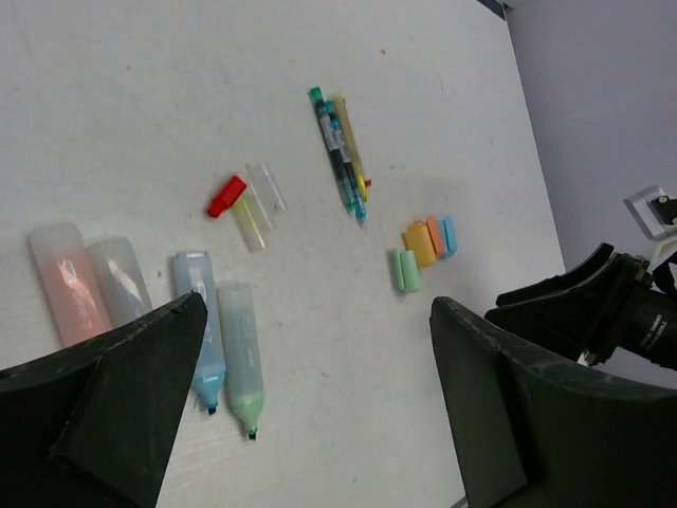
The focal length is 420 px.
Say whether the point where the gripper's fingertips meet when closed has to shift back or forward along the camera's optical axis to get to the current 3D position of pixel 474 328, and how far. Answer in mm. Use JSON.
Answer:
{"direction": "back", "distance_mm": 42}

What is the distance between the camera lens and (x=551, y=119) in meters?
0.738

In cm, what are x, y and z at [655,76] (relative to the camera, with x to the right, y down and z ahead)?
(50.0, -27.9, 63.3)

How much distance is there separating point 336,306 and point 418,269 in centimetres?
12.3

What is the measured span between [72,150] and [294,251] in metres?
0.163

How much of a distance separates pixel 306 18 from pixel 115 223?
0.273 m

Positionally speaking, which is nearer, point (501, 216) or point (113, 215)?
point (113, 215)

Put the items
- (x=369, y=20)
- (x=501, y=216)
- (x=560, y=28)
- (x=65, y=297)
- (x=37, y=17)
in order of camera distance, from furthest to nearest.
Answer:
(x=560, y=28) → (x=501, y=216) → (x=369, y=20) → (x=37, y=17) → (x=65, y=297)

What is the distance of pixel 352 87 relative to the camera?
0.418m

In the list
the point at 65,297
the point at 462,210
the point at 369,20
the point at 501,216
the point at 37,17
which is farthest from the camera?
the point at 501,216

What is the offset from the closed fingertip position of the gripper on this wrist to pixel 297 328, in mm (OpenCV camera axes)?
(-20, 37, 170)

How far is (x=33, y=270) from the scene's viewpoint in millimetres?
216

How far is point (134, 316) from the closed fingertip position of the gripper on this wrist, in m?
0.136

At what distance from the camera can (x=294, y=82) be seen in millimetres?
367

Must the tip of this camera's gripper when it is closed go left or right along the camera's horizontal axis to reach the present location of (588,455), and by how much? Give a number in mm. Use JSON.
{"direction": "right", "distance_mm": 42}

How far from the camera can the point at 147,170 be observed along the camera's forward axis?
26.6 cm

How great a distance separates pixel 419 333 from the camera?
41.4 cm

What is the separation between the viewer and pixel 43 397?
6.9 cm

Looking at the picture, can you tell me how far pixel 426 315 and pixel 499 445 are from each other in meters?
0.346

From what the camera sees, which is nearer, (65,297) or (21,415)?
(21,415)

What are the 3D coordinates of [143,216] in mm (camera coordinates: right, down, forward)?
(-117, -26, 259)

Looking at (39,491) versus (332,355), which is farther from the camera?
(332,355)

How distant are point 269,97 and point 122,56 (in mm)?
114

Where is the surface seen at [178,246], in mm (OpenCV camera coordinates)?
(-99, -8, 271)

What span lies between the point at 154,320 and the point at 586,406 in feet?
0.336

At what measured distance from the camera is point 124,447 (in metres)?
0.095

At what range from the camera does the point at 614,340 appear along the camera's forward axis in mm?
329
